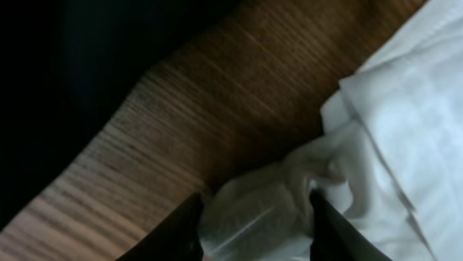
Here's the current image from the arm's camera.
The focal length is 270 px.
Depth aside, aligning with the white garment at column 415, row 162 needs a move of 6.5 centimetres to the right and 0.5 centimetres up.
